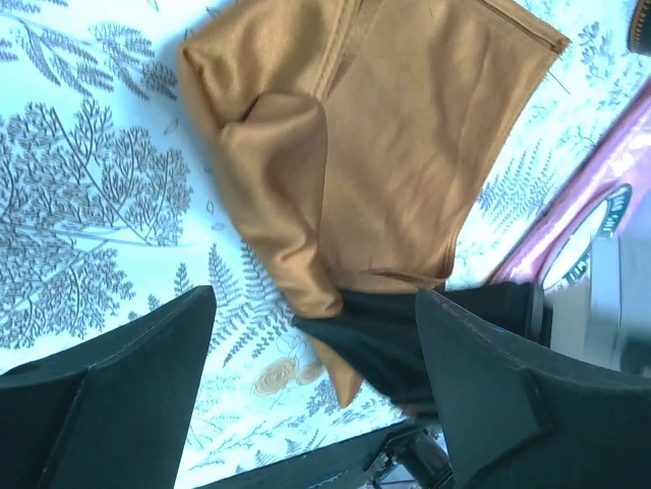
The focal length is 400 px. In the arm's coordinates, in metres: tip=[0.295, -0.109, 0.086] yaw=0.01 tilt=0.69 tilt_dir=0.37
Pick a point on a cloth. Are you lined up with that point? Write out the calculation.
Cloth: pixel (353, 119)
Going straight down, the gripper lands at: (237, 226)
Gap right in the image ≈ 0.075 m
Gap up in the image ≈ 0.032 m
Image right, in the arm's axes = (cos(yaw), sin(yaw)) = (cos(0.01), sin(0.01)) = (1.000, 0.010)
Image up, in the arm's axes = (-sin(yaw), cos(yaw)) = (-0.010, 1.000)
Move = gap right × image right + gap up × image up = 0.075 × (1.000, 0.010) + 0.032 × (-0.010, 1.000) = (0.075, 0.033) m
New position = tip + move = (0.295, -0.109) + (0.075, 0.033) = (0.370, -0.076) m
Distance to move = √(0.075² + 0.033²) = 0.082 m
Lined up (within 0.02 m)? 0.082 ≥ 0.02, so no
